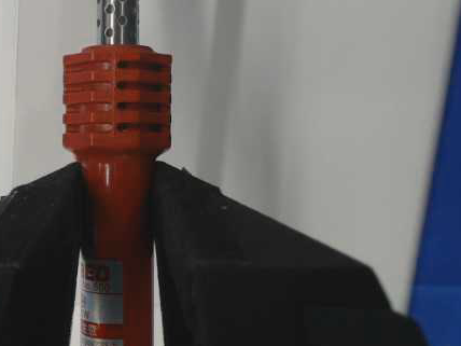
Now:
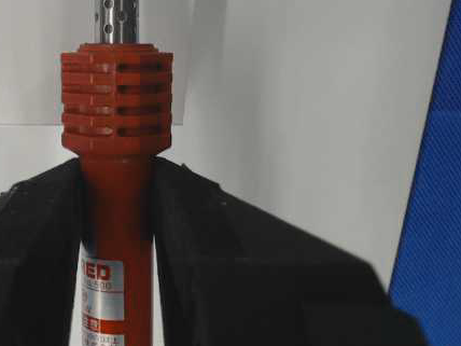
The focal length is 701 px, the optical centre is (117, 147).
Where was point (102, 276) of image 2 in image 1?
moved
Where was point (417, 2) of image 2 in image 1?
[415, 180]
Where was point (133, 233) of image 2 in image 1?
moved
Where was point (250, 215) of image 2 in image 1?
on the gripper
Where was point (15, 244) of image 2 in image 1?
on the gripper
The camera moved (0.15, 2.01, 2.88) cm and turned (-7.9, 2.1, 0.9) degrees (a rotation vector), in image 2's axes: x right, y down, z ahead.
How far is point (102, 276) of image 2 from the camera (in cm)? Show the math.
Match in image 1: it moved, so can't triangulate
Depth ~ 15.4 cm
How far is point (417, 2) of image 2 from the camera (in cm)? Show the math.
Match in image 1: (415, 180)
Lens distortion: small
Corrected for the turn = (415, 180) rotated by (7.9, -2.1, -0.9) degrees = (386, 79)
Disparity in y = 79 - 2 = 77 px
Pixels from centre = 79 - 147 = -68 px
Depth = (focal length * move down - pixels from centre * move ahead) / disparity = (701 * 2.01 - (-68) * 2.88) / 77 = (1409.01 - (-195.84)) / 77 = 1604.85 / 77 = 20.8 cm
